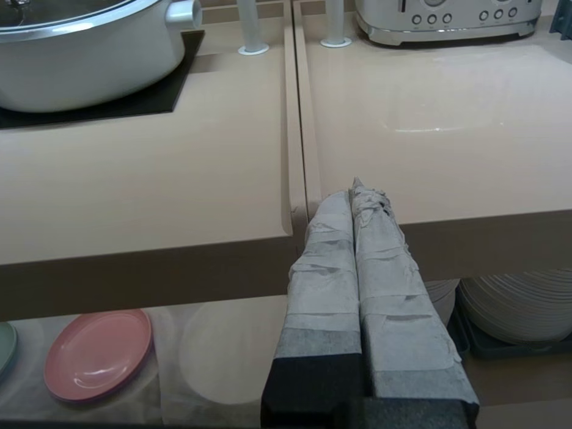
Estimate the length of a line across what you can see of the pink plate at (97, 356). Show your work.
True span ≈ 19.1 cm
Endpoints: (46, 362), (150, 351)
Span in the image = √((150 - 46)² + (362 - 351)²) = 105 px
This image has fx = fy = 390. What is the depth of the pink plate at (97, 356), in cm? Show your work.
Distance = focal length × true span / span in the image = 390 × 19.1 / 105 = 70.9 cm
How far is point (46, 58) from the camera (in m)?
0.484
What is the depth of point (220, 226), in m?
0.357
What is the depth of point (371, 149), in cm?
43.3
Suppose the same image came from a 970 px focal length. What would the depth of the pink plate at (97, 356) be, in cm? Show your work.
Distance = focal length × true span / span in the image = 970 × 19.1 / 105 = 176.4 cm
